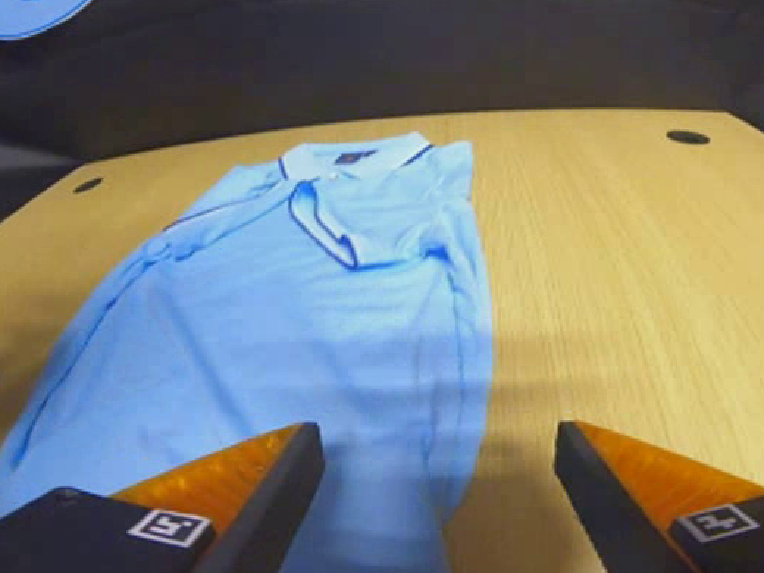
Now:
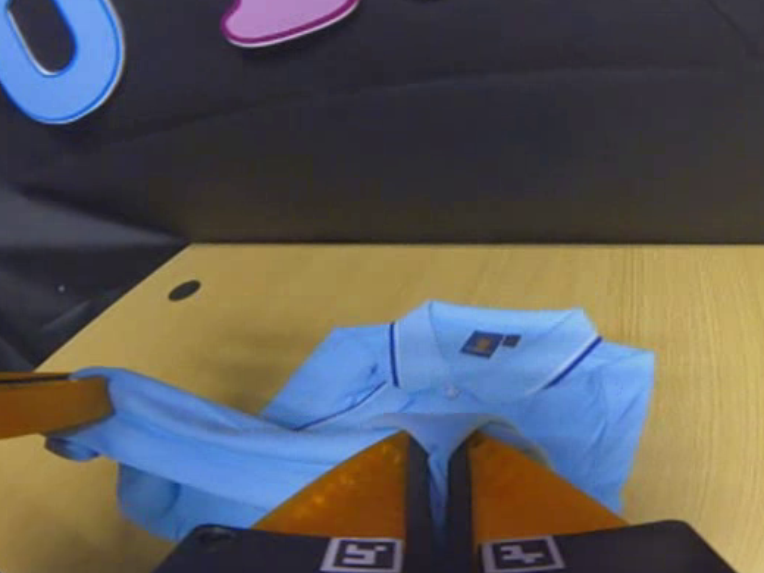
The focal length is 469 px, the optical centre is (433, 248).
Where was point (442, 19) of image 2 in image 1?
out of view
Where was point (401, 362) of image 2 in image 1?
[291, 171]
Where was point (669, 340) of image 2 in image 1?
[478, 153]
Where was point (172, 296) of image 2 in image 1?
[77, 190]
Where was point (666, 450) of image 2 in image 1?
[485, 193]
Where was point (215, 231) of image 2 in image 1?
[110, 144]
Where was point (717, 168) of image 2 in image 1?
[505, 56]
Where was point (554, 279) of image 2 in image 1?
[395, 137]
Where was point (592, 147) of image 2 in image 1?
[420, 42]
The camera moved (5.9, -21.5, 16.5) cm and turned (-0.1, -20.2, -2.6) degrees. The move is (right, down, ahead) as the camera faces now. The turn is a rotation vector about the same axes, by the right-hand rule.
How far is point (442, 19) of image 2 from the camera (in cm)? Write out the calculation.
In image 1: out of view, so can't triangulate
Depth by eye ~ 32.4 cm
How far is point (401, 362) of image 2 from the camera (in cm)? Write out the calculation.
In image 1: (291, 171)
Lens distortion: too large to triangulate
Depth by eye ~ 40.0 cm
